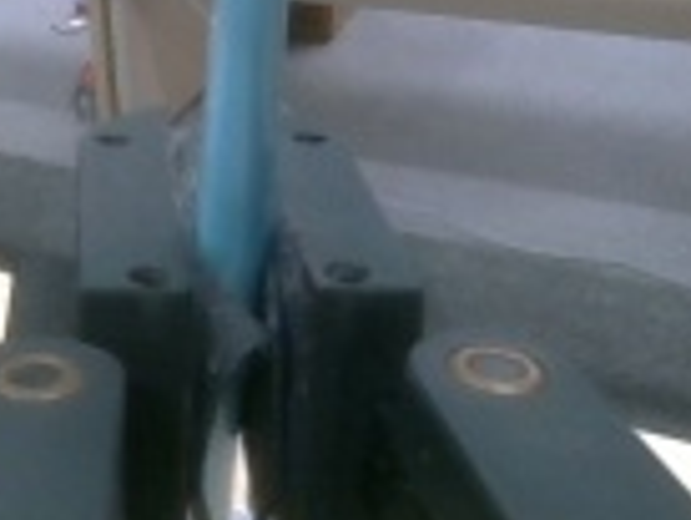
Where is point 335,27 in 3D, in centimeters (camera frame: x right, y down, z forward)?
(-2.3, -51.1, 243.5)

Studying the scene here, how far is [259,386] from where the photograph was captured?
89mm

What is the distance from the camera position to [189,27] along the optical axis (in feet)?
6.16

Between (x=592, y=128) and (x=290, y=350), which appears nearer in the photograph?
(x=290, y=350)

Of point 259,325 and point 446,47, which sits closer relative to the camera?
point 259,325

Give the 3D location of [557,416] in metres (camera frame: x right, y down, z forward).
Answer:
(0.012, 0.009, 0.072)

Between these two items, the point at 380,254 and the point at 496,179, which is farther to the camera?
the point at 496,179

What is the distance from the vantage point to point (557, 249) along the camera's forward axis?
176.0 cm

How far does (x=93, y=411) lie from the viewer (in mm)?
67

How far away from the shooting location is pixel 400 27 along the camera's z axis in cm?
246.6

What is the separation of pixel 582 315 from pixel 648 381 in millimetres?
142

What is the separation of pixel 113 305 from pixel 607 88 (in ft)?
7.30

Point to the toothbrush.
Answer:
(234, 58)

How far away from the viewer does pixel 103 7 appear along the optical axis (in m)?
1.74

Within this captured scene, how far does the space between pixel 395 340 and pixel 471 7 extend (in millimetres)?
1579

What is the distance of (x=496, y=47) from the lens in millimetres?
2384

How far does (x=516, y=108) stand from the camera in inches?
84.72
